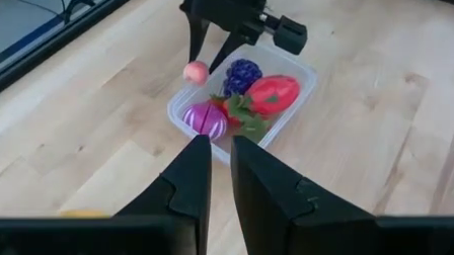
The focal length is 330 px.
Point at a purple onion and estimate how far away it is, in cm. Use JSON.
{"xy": [205, 117], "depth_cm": 38.2}
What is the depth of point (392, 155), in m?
0.399
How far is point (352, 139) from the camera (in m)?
0.414
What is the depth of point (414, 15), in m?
0.564
